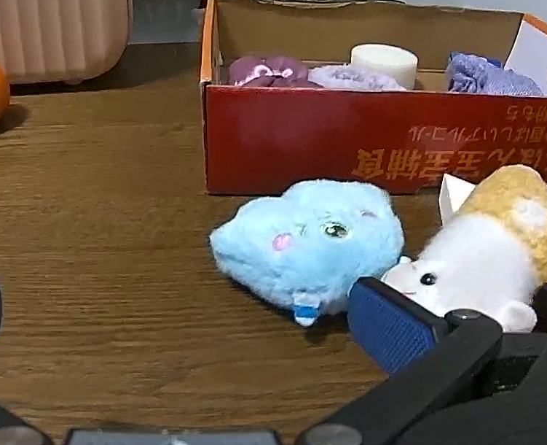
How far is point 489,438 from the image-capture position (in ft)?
0.209

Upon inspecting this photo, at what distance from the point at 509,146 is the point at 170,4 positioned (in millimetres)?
3733

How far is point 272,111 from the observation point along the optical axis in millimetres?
291

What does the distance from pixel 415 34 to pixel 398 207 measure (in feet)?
0.829

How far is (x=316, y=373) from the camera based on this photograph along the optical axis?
0.223 meters

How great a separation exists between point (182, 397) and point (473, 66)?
13.36 inches

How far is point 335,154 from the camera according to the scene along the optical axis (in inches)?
12.28

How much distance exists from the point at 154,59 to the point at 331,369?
0.395 meters

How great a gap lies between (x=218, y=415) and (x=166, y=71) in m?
0.371

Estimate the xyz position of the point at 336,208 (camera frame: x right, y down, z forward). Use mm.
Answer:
(29, -6, 253)

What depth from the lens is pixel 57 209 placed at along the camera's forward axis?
30.3cm

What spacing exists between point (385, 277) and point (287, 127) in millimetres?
112

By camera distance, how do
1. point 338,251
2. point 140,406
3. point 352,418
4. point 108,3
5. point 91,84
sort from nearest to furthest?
point 352,418 < point 140,406 < point 338,251 < point 108,3 < point 91,84

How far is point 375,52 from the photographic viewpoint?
46.2 cm

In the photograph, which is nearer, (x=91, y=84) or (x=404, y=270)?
(x=404, y=270)

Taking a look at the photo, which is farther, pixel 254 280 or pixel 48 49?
pixel 48 49

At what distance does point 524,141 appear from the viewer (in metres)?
0.318

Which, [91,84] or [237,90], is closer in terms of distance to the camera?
[237,90]

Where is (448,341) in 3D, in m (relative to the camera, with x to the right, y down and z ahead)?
(0.032, 0.022, 0.095)

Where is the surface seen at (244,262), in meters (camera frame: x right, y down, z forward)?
(-0.013, 0.018, 0.242)

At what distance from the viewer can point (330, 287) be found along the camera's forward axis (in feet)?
0.744

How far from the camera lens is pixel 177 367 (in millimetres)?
220

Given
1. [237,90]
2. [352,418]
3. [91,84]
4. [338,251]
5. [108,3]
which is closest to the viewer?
[352,418]
